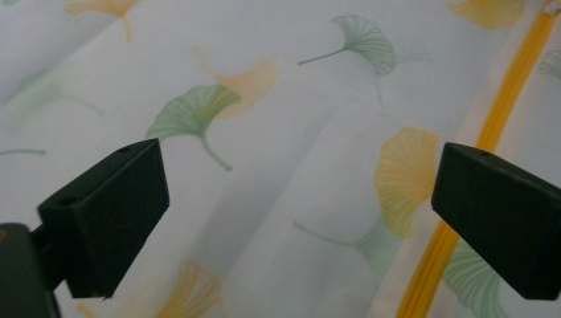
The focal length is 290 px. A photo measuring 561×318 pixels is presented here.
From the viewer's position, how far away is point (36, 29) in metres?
0.197

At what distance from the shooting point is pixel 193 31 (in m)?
0.193

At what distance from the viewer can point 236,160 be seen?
153mm

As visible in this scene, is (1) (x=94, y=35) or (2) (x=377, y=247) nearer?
(2) (x=377, y=247)

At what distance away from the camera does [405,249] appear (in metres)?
0.132

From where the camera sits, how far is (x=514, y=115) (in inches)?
6.41

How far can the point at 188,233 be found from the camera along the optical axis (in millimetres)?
136

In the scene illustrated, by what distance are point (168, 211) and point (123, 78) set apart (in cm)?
9.4

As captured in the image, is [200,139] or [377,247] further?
[200,139]

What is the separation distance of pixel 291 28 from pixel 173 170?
4.69 inches

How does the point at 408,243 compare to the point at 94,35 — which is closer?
the point at 408,243

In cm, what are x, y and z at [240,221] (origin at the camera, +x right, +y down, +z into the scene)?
(-2.0, 3.0, 13.9)

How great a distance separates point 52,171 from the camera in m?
0.150

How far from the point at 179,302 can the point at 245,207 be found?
0.164 ft

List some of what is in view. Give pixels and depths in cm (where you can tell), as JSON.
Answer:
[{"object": "mesh", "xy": [278, 151]}, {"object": "zipper", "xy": [503, 107], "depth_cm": 16.5}]

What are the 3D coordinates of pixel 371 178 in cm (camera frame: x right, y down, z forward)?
(4.6, 1.0, 14.7)

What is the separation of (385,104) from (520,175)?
10.3 cm

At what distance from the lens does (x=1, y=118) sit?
0.165 metres
